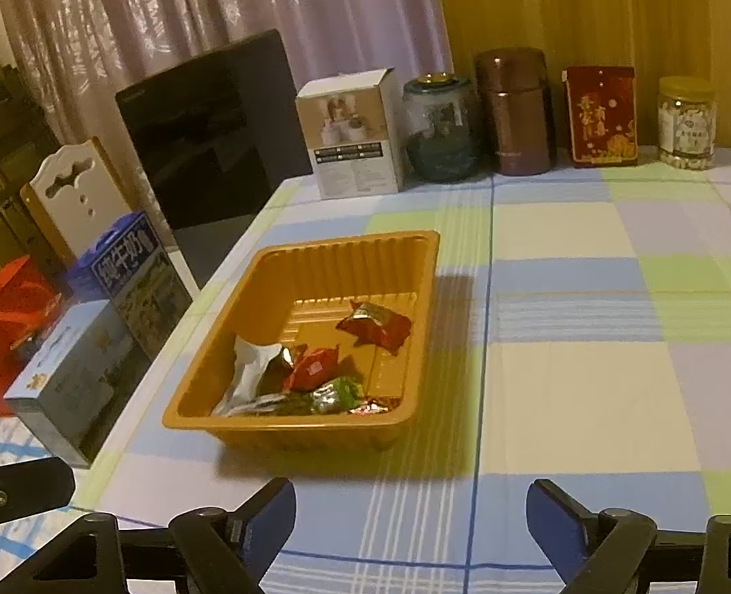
The range from the camera to point column 624, row 541 is 7.0cm.
The range from the camera to point column 46, row 152 is 194.8cm.
The range from the camera to point column 349, row 340 is 51.8cm.
The range from the camera to point column 76, row 305 is 95.3cm.
The range from the camera to point column 557, row 443 is 35.6cm.
The range from the camera to point column 92, row 410 is 84.8cm.
